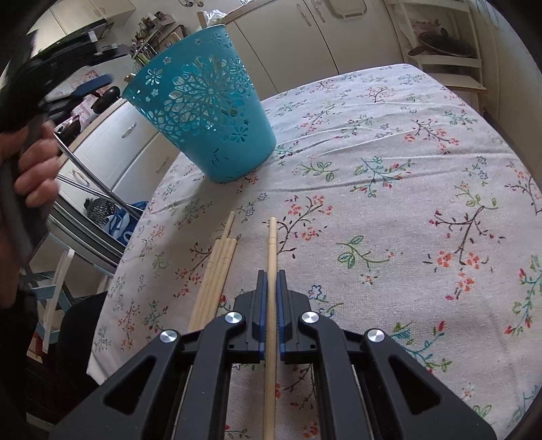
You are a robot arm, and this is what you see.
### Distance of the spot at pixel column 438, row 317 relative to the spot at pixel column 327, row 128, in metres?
roughly 0.209 metres

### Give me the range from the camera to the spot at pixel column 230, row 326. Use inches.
2.9 inches, roughly.

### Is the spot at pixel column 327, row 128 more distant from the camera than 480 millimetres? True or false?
false

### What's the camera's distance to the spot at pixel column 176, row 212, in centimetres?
Its depth is about 25.5 centimetres.

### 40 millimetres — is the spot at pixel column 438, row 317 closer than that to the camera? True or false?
false

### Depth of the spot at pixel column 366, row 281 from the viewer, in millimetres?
Roughly 106 millimetres.

